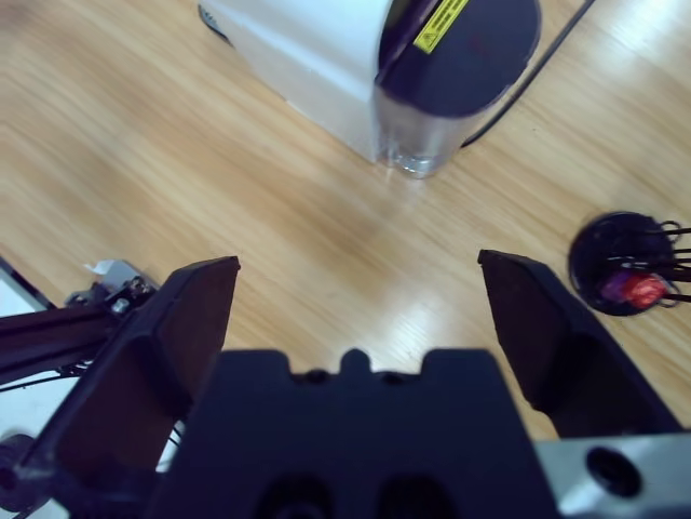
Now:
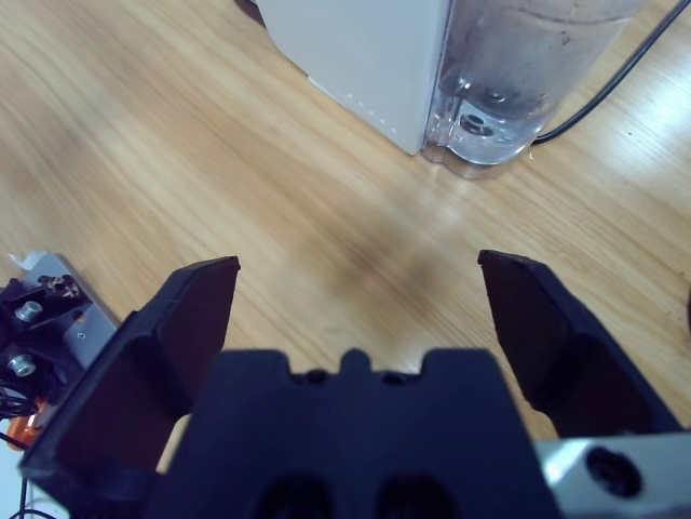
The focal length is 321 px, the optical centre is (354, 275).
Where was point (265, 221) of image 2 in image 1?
[271, 222]
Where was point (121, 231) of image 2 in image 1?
[166, 239]
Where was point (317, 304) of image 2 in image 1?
[317, 278]
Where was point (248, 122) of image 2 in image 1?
[246, 143]
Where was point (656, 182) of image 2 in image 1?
[551, 168]
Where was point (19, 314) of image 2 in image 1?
[115, 308]
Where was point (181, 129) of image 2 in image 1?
[194, 153]
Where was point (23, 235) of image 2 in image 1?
[88, 248]
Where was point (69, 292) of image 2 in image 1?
[145, 288]
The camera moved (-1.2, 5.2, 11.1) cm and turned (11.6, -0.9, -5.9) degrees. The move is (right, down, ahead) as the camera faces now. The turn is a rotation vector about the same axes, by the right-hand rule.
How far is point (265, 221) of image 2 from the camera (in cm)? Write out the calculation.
Match in image 1: (271, 222)
Lens distortion: small
With the camera's turn undone = (271, 222) rotated by (-11.6, 0.9, 5.9) degrees = (280, 280)
Parallax in y = 280 - 221 = 59 px
Pixels from centre = 280 - 275 = 5 px
Depth = (focal length · move down - pixels from centre · move ahead) / parallax = (321 · 5.2 - 5 · 11.1) / 59 = (1669.2 - 55.5) / 59 = 1613.7 / 59 = 27.4 cm
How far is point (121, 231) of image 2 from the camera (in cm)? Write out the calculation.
Match in image 1: (166, 239)
Lens distortion: small
With the camera's turn undone = (166, 239) rotated by (-11.6, 0.9, 5.9) degrees = (175, 286)
Parallax in y = 286 - 231 = 55 px
Pixels from centre = 286 - 275 = 11 px
Depth = (focal length · move down - pixels from centre · move ahead) / parallax = (321 · 5.2 - 11 · 11.1) / 55 = (1669.2 - 122.1) / 55 = 1547.1 / 55 = 28.1 cm
